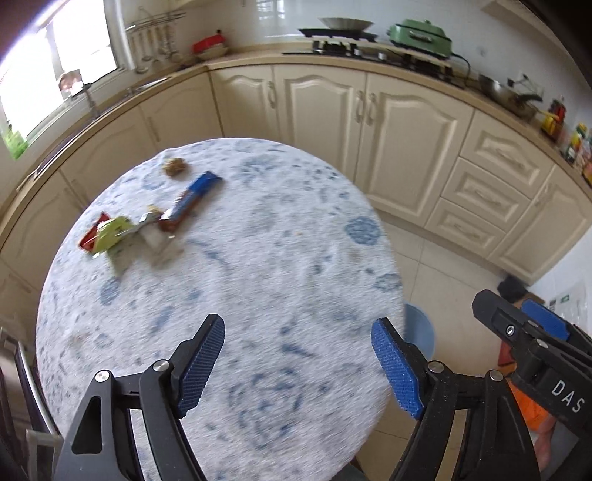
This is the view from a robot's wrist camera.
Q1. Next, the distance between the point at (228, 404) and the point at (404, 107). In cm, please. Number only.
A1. 94.4

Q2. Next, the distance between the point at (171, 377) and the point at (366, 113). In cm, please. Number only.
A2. 96.6

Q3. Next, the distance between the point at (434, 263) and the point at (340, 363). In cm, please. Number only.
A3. 106.8

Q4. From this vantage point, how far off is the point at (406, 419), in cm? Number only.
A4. 65.2

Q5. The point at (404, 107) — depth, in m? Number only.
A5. 0.636

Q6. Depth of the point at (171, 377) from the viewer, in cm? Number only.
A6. 6.5

